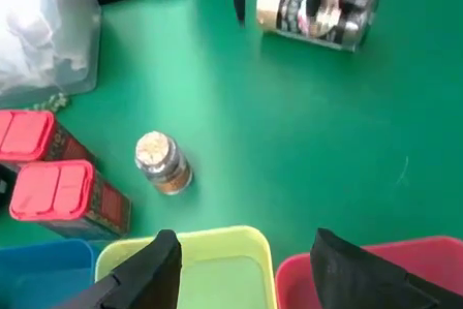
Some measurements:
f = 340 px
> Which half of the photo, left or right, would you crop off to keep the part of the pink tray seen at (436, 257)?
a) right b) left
b) left
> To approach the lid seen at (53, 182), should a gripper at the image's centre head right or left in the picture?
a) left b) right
a) left
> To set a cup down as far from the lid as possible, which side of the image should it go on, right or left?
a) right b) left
a) right
